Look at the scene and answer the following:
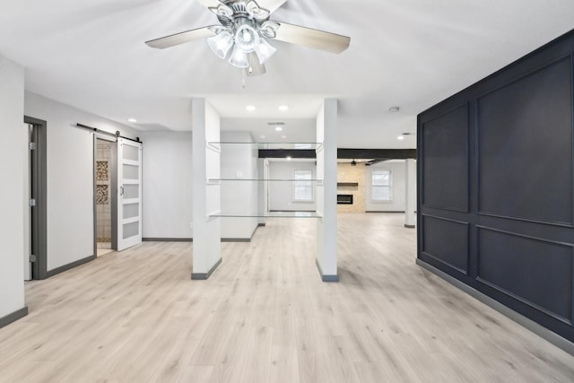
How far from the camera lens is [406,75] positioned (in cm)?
273

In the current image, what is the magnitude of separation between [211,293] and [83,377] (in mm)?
1401

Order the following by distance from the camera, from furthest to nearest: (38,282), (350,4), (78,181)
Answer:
1. (78,181)
2. (38,282)
3. (350,4)

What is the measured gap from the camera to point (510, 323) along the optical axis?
2410 mm

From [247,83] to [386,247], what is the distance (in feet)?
13.8

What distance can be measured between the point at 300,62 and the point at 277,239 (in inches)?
177

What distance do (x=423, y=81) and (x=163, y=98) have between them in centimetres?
304

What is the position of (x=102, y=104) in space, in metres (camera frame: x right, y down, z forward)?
(-2.52, -1.19, 3.75)

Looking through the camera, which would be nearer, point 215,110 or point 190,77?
point 190,77

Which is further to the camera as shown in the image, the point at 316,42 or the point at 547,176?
the point at 547,176

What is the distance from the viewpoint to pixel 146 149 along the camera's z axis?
18.6ft

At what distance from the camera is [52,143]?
364 centimetres

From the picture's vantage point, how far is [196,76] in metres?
2.77

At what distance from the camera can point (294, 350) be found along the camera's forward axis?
201cm

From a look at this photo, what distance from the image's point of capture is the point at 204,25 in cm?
189

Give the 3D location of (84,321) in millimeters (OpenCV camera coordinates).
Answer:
(-1785, 1148, 2422)

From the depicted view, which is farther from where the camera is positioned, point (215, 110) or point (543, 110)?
point (215, 110)

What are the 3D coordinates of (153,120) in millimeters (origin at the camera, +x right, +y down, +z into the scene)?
(-2270, -1207, 4676)

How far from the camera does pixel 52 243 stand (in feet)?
11.9

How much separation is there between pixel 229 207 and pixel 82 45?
3870mm

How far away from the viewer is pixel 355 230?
7.48 m

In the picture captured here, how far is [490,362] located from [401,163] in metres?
11.6

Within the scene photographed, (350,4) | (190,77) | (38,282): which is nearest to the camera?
(350,4)
